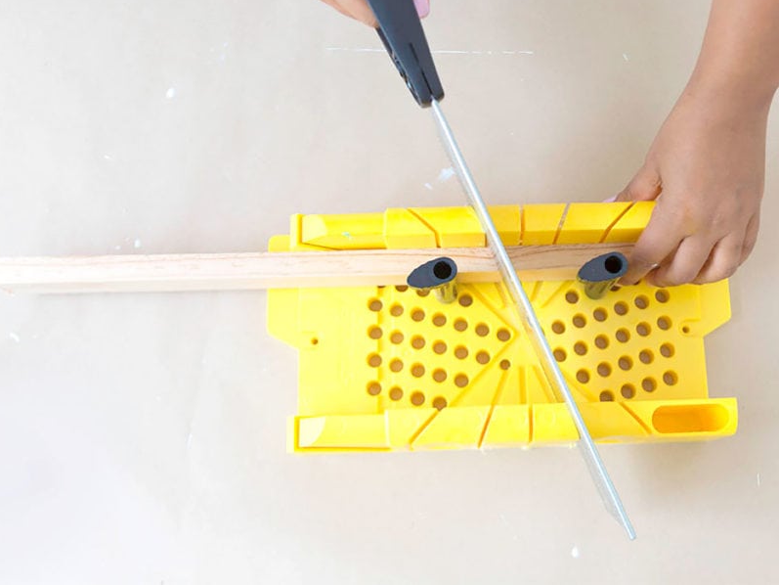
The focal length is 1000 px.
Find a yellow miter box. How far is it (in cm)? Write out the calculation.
Position in the image: (485, 342)
Opposite edges: (269, 331), (705, 354)
Span in the image = √((705 − 269)² + (354 − 331)²) = 437 px
Actual span ≈ 32.7 cm
Distance = focal length × actual span / span in the image = 1000 × 32.7 / 437 = 74.8 cm
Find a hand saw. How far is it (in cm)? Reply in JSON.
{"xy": [429, 94], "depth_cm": 67.2}
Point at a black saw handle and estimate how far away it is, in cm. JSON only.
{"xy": [395, 13], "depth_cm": 65.0}
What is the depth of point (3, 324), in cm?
78.2
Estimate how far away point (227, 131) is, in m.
0.83
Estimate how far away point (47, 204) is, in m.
0.81
